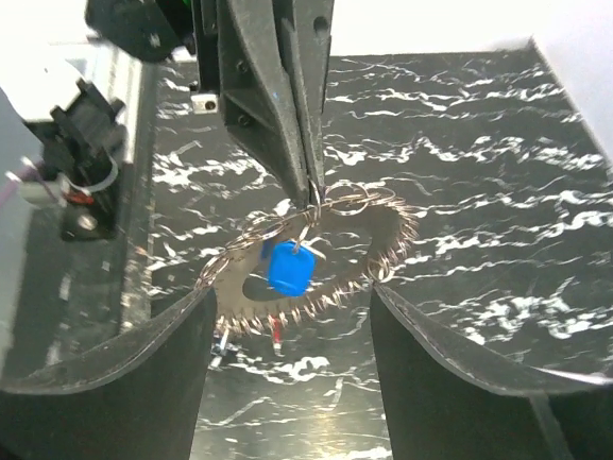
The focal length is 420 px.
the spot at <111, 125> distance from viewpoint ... 0.498 meters.
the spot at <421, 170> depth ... 0.627 meters.
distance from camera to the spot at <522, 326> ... 0.511 meters.
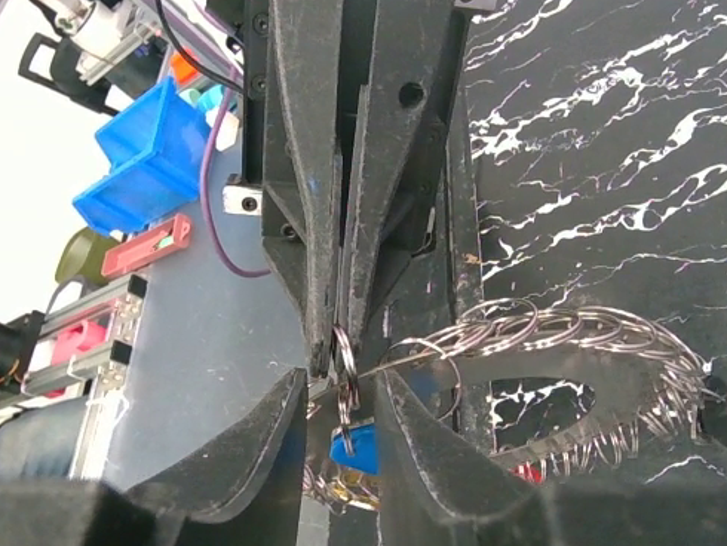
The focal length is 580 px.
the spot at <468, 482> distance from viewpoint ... 0.075 meters.
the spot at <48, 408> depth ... 0.918 meters.
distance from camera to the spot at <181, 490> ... 0.070 meters.
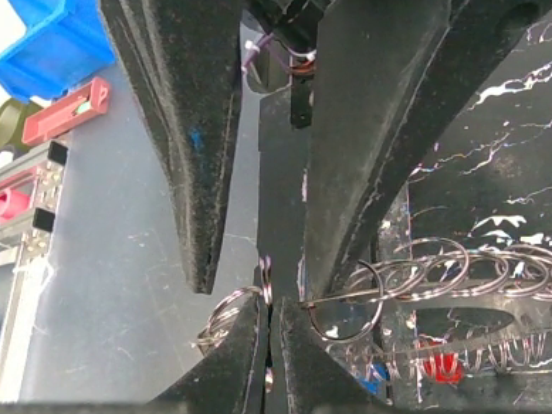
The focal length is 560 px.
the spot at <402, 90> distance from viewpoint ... 0.105 meters.
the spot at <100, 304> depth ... 0.651 meters.
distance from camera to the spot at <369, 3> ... 0.117 meters.
